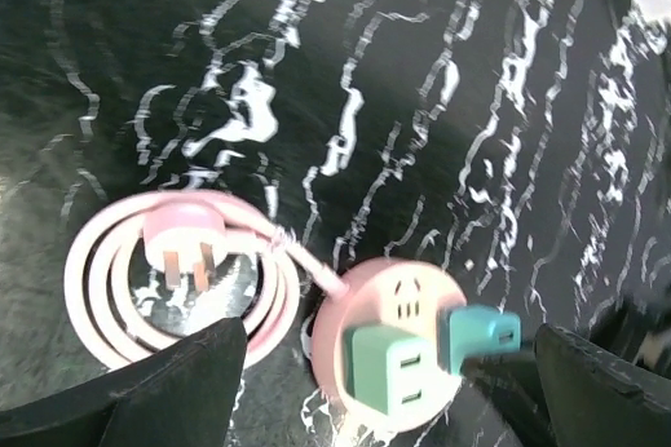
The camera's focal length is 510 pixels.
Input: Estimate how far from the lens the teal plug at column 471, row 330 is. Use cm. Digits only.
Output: 28
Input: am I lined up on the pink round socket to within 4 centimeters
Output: No
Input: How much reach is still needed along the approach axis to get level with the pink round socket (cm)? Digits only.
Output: 10
